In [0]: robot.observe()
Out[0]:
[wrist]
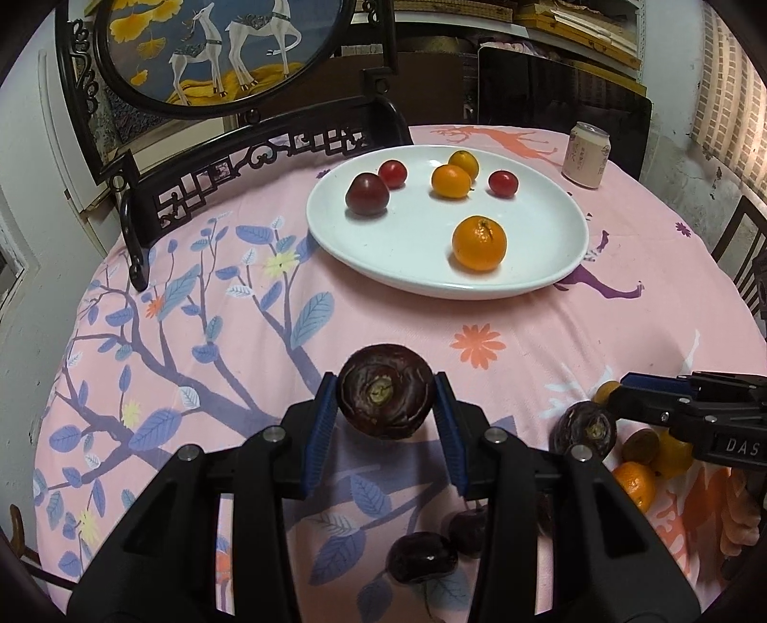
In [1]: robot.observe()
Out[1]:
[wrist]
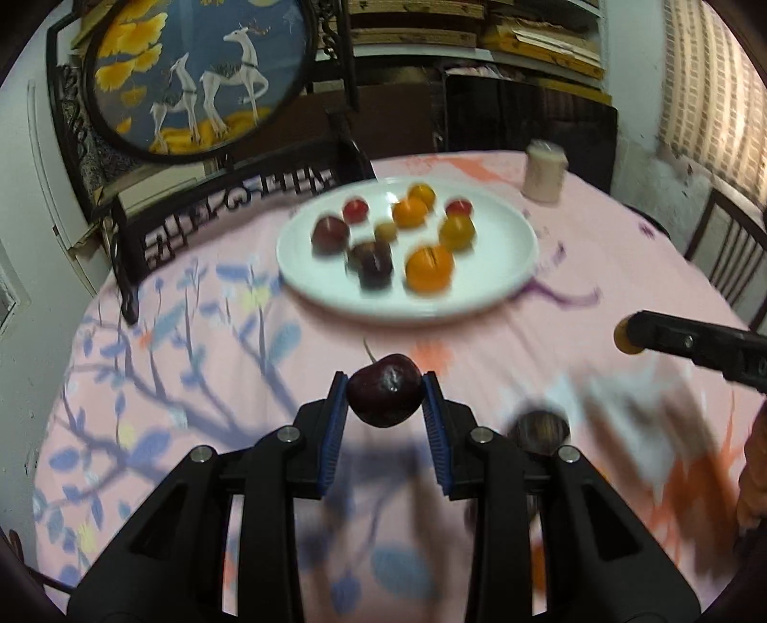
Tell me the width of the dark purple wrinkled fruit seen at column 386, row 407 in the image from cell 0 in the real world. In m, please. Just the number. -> 0.039
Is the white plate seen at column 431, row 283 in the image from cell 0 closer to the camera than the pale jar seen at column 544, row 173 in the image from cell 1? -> yes
